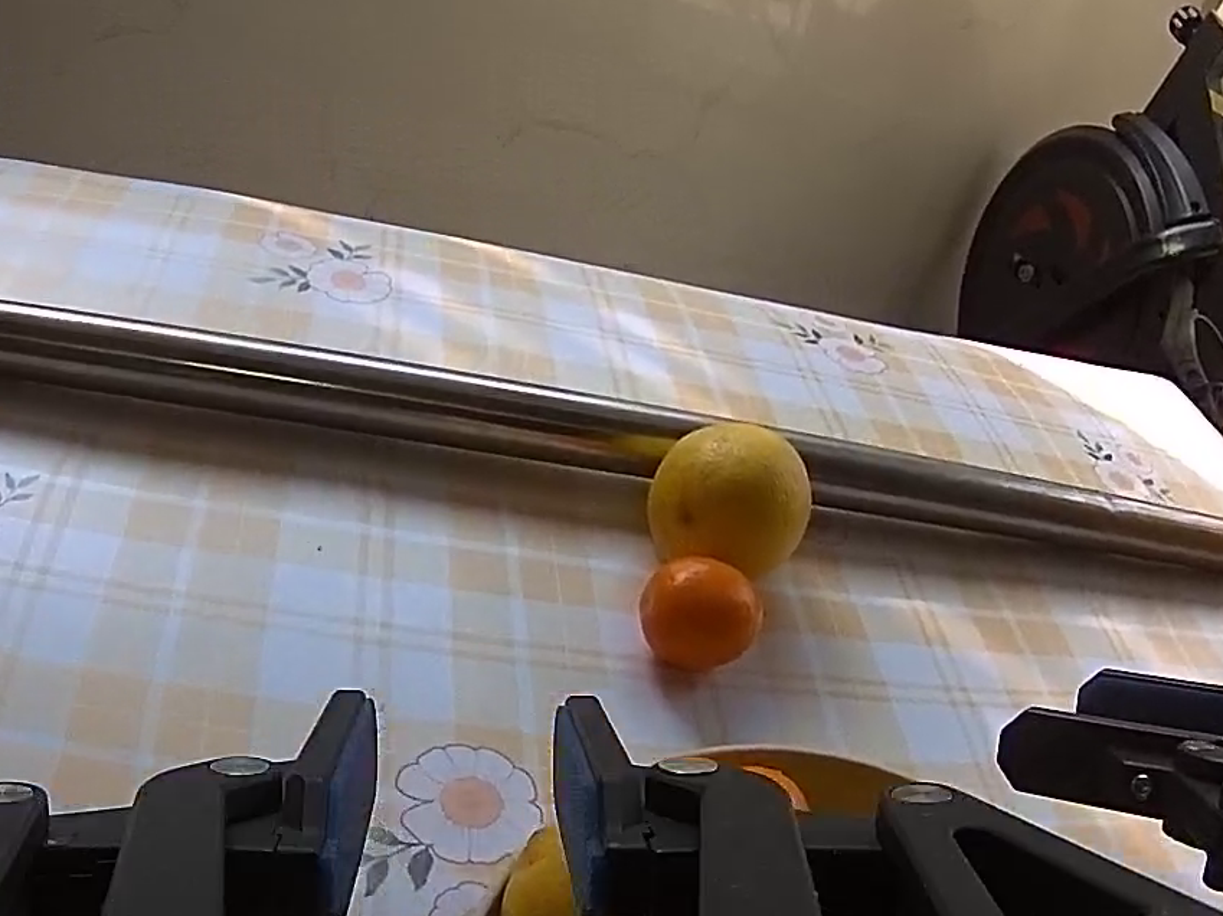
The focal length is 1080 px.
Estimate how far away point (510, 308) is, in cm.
50.4
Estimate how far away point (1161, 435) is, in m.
0.583
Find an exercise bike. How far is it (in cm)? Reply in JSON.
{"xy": [1184, 209], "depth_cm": 106.1}
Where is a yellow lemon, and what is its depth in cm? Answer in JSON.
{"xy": [728, 494], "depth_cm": 34.7}
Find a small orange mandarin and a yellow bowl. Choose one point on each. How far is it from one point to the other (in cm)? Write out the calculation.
Small orange mandarin: at (700, 611), depth ≈ 32.5 cm
Yellow bowl: at (833, 771), depth ≈ 28.3 cm
Difference across the image ≈ 5.2 cm
Depth difference = 32.5 − 28.3 = 4.2 cm
Distance = √(difference across the image² + depth difference²) = √(5.2² + 4.2²) = 6.7 cm
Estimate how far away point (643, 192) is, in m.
1.563
